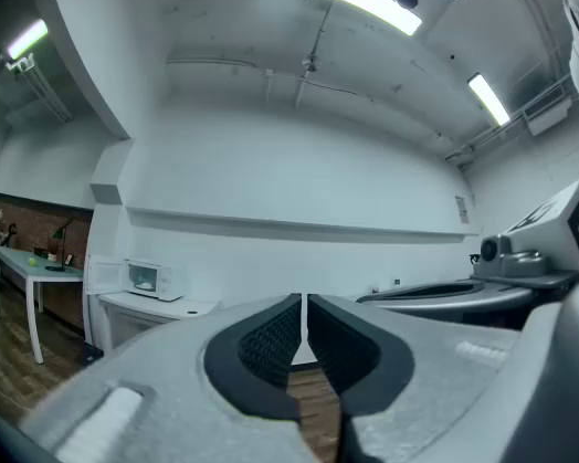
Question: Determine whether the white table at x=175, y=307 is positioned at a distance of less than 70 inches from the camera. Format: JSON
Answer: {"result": true}

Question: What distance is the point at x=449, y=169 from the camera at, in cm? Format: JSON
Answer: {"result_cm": 239.3}

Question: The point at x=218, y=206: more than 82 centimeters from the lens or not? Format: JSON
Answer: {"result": true}

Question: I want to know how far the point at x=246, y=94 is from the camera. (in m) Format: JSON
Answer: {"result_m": 1.737}

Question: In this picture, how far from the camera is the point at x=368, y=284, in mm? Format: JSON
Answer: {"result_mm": 1726}

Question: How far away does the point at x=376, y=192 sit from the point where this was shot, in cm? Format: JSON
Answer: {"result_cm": 183.0}

